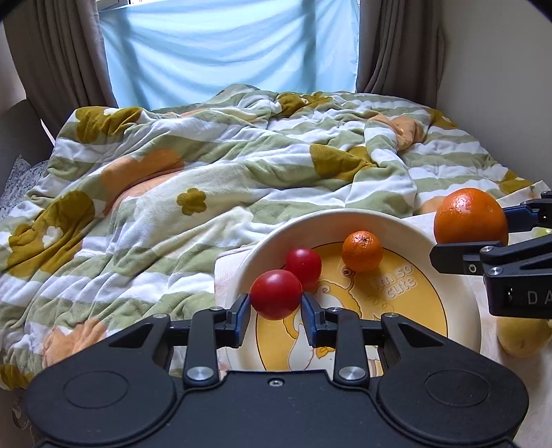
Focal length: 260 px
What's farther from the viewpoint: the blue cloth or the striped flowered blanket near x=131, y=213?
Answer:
The blue cloth.
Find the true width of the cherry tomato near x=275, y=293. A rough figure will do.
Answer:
Around 0.03m.
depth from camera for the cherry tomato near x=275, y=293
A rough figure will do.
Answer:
Around 0.14m.
